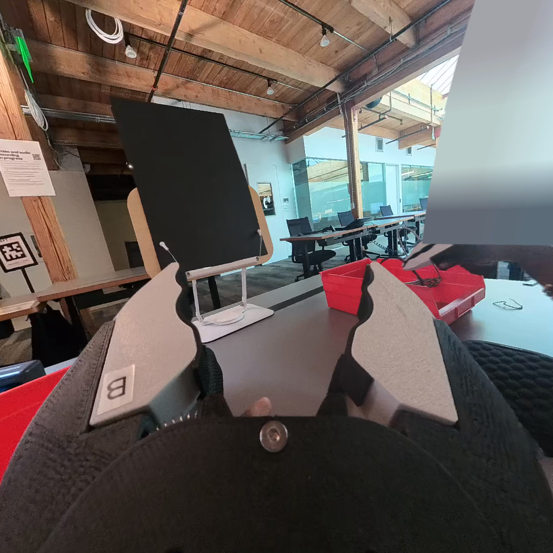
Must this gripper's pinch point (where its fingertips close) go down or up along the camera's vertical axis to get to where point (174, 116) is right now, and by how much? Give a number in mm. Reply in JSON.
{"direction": "up", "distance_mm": 411}

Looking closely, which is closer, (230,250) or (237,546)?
(237,546)

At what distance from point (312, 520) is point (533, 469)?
0.156 feet

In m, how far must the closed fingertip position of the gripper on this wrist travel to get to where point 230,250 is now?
0.48

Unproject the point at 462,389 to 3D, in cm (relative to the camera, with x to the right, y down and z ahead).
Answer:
(4.9, 3.0, 6.2)

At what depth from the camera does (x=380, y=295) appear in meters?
0.10

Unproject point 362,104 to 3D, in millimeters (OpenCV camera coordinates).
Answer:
(1621, -3229, 4360)

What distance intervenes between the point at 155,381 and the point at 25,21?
15.013ft

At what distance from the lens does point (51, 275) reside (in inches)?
81.44

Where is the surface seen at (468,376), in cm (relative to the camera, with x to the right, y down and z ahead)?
(5.4, 2.8, 6.5)

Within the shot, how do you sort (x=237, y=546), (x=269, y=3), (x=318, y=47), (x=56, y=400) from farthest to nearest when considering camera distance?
(x=318, y=47), (x=269, y=3), (x=56, y=400), (x=237, y=546)

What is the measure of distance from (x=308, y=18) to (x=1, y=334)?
4482mm

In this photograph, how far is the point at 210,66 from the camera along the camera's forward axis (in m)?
3.61

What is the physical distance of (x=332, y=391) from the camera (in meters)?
0.32

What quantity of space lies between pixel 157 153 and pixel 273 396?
59.4 centimetres

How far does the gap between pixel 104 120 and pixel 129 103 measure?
13.668 ft

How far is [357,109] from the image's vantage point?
4.53m

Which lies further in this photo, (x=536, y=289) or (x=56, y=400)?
(x=536, y=289)

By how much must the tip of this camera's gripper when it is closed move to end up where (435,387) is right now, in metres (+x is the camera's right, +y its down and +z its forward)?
(0.043, 0.039, -0.081)

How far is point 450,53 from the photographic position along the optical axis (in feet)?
10.60

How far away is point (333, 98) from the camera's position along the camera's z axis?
469.0 cm

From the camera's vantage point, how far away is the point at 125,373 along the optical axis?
66mm

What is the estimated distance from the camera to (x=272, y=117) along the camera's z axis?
4938 mm

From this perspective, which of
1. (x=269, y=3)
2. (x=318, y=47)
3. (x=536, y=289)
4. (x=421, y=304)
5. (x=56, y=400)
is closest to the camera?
(x=56, y=400)

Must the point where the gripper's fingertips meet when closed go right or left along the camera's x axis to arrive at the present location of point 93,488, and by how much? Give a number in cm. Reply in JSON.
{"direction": "left", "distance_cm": 3.3}

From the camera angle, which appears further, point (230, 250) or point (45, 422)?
point (230, 250)

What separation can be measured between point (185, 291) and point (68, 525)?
6.9cm
